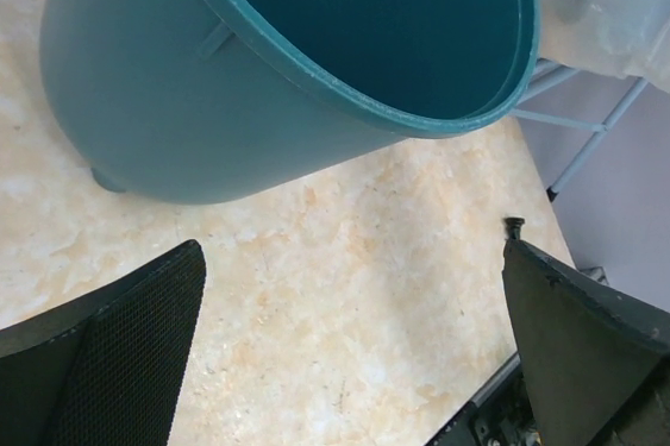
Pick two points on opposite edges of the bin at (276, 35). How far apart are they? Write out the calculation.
Physical span ≈ 28.7 cm
Edge pixels: (41, 52), (536, 52)
Apparent span = 536 - 41 = 495 px
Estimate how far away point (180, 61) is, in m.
0.209
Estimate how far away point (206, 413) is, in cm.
39.4
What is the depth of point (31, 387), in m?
0.070
